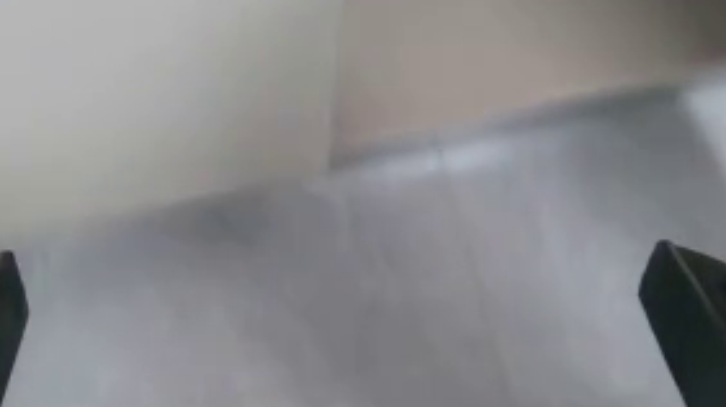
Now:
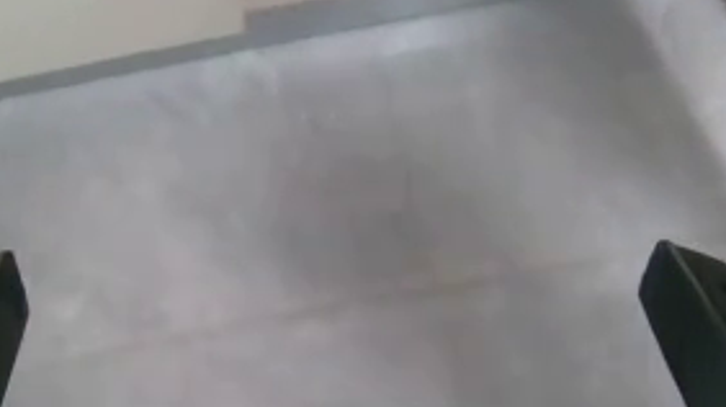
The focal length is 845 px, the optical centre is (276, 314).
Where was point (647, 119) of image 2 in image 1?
[719, 242]
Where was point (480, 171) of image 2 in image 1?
[554, 297]
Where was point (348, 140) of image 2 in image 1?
[420, 266]
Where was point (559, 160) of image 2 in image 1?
[634, 285]
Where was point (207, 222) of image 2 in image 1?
[279, 355]
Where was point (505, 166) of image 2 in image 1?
[580, 292]
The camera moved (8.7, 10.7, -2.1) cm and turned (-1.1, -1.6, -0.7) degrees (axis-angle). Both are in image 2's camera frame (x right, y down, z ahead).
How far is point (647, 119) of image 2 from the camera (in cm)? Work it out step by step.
Same point in image 1: (719, 242)
Lens distortion: small
Without the rotation = (719, 242) rotated by (1.1, 1.6, 0.7) degrees = (751, 230)
Shift in y = 230 - 119 = 111 px
Pixels from centre = 230 - 314 = -84 px
Depth = (focal length * move down - pixels from centre * move ahead) / shift = (845 * 10.7 - (-84) * (-2.1)) / 111 = (9041.5 - 176.4) / 111 = 8865.1 / 111 = 79.9 cm
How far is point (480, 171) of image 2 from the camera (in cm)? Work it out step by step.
Same point in image 1: (554, 297)
Lens distortion: small
Without the rotation = (554, 297) rotated by (1.1, 1.6, 0.7) degrees = (581, 284)
Shift in y = 284 - 171 = 113 px
Pixels from centre = 284 - 314 = -30 px
Depth = (focal length * move down - pixels from centre * move ahead) / shift = (845 * 10.7 - (-30) * (-2.1)) / 113 = (9041.5 - 63) / 113 = 8978.5 / 113 = 79.5 cm
